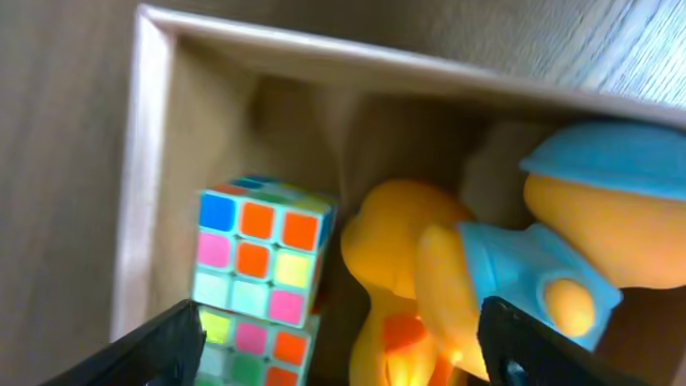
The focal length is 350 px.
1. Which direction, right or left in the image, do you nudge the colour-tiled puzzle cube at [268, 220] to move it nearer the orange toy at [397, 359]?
right
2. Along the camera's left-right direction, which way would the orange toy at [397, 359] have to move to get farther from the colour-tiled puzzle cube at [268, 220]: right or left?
right
